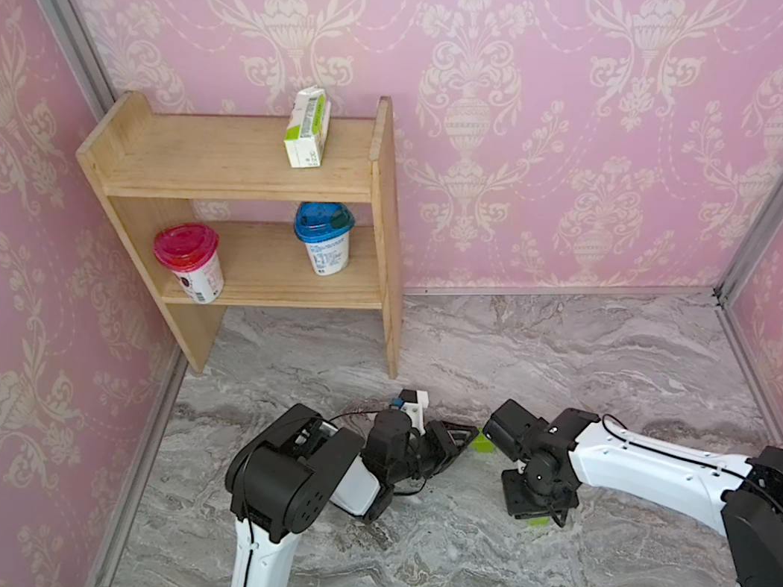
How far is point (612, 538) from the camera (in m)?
0.883
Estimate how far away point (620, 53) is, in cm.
86.4
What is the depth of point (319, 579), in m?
0.847
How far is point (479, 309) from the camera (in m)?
1.202
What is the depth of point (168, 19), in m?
0.832
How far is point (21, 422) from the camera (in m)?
0.751
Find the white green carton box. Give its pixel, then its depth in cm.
(304, 135), 76.3 cm
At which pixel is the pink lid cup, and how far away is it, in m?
(190, 250), 0.842 m
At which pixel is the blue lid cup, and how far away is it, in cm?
(324, 227), 88.9 cm
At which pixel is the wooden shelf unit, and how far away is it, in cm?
(212, 212), 110.6 cm
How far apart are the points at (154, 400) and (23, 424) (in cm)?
35.0
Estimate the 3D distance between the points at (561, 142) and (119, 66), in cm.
74.1
